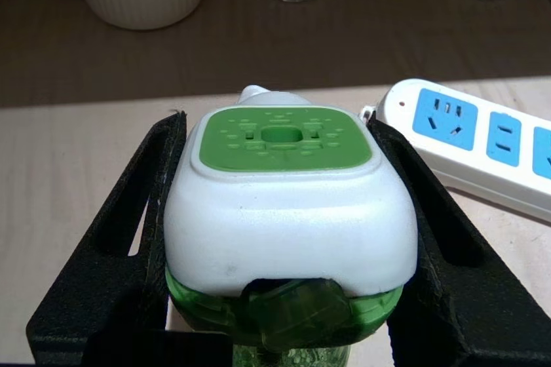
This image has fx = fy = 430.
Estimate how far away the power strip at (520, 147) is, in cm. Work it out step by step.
True size ≈ 5.4 cm
Endpoints: (500, 205), (532, 116)
Size in the image = √((532 - 500)² + (205 - 116)²) = 95 px
Distance from the camera = focal length · true size / size in the image = 430 · 5.4 / 95 = 24.4 cm
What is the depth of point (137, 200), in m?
0.099
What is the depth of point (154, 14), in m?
0.297
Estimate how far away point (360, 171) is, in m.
0.078
